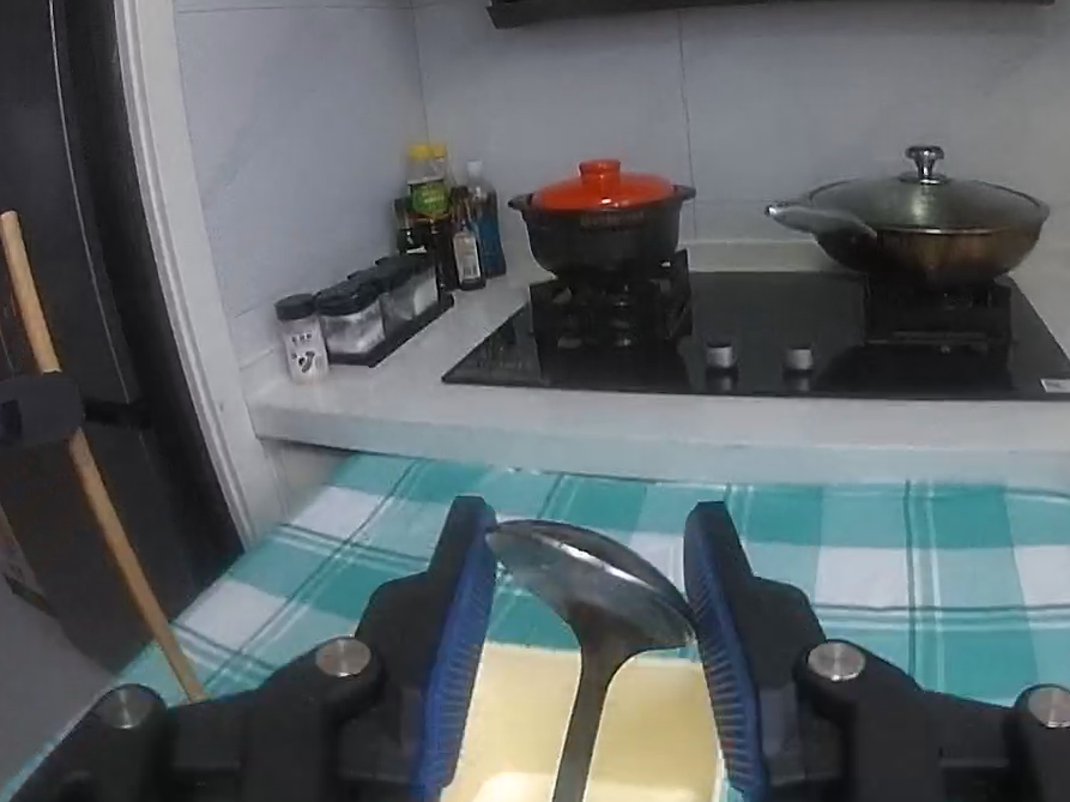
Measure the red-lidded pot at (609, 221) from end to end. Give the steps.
Physical size ≈ 20.2 cm
Edges: (524, 219), (680, 215)
Apparent size = √((680 − 524)² + (219 − 215)²) = 156 px
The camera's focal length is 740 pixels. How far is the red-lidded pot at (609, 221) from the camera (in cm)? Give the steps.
Depth = focal length × physical size / apparent size = 740 × 20.2 / 156 = 95.8 cm
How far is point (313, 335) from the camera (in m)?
0.897
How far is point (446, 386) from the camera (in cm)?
87.7
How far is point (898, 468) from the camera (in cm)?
64.4
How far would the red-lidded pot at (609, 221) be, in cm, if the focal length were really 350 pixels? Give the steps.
Depth = focal length × physical size / apparent size = 350 × 20.2 / 156 = 45.3 cm
